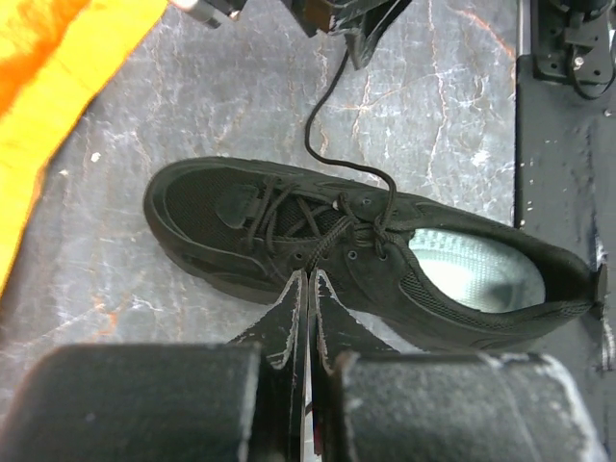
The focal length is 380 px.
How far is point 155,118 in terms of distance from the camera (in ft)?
1.058

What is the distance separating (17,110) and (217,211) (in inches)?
7.83

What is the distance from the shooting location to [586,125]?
334 mm

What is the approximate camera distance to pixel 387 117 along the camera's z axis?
0.332m

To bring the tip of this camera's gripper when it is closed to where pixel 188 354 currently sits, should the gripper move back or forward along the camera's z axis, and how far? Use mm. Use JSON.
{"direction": "back", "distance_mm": 116}

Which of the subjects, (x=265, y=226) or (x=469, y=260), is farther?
(x=469, y=260)

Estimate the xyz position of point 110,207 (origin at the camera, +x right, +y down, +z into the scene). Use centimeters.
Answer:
(-16.2, -2.0, 29.9)

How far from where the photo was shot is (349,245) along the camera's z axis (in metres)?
0.194

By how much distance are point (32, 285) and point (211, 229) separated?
0.164 metres

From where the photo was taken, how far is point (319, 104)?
1.084 ft

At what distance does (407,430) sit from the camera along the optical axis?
1.17 inches

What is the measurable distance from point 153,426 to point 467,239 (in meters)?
0.242

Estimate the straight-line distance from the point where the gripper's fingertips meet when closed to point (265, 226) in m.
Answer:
0.074

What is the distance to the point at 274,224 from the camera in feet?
0.704

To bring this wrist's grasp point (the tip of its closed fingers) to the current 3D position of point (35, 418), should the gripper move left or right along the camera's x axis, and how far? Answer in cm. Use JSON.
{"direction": "left", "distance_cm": 2.1}

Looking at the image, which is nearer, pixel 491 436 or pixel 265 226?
pixel 491 436

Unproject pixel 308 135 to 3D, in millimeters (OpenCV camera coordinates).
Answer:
(-4, -83, 322)

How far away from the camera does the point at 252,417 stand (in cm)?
3.6

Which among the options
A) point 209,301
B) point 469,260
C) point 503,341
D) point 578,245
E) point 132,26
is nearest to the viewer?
point 503,341

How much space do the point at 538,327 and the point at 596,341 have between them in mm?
137

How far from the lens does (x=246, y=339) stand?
8.2cm

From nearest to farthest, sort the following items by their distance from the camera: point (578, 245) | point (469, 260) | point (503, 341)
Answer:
point (503, 341)
point (469, 260)
point (578, 245)

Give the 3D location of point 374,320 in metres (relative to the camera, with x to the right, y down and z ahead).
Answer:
(0.046, 0.066, 0.283)

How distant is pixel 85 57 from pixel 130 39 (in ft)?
0.144

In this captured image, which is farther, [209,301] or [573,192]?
[573,192]

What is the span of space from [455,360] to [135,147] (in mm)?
335

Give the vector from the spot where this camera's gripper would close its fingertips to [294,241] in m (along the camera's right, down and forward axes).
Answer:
(-0.009, -0.014, 0.055)
